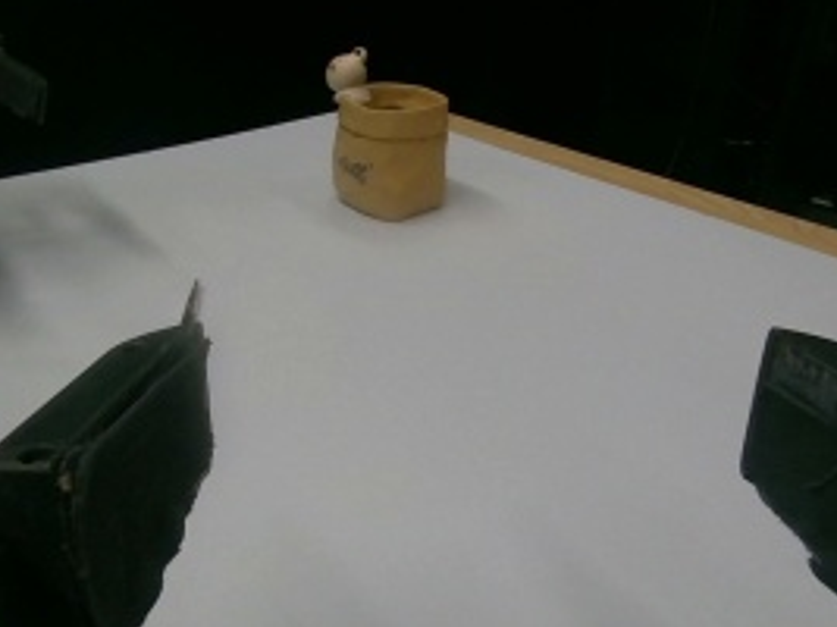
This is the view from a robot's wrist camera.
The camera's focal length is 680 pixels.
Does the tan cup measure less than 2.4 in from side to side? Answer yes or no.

No

